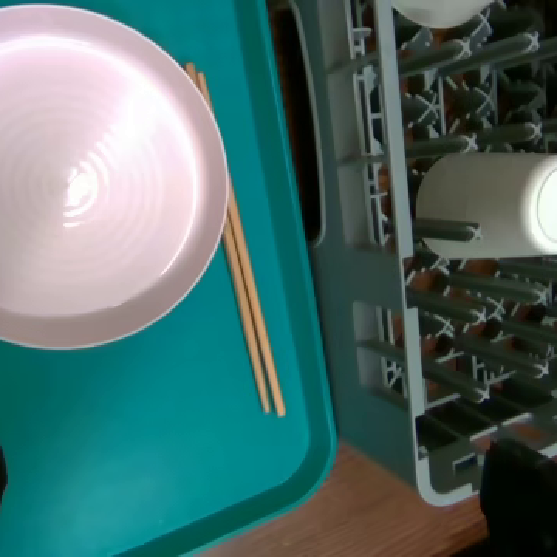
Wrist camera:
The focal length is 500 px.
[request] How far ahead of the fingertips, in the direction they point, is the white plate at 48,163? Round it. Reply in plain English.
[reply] 0.22 metres or so.
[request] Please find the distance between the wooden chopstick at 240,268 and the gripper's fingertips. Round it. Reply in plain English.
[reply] Around 0.25 metres to the wooden chopstick at 240,268.
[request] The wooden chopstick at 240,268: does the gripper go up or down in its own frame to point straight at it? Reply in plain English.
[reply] Shift down.
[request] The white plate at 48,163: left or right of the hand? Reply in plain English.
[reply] For the white plate at 48,163, it's left.
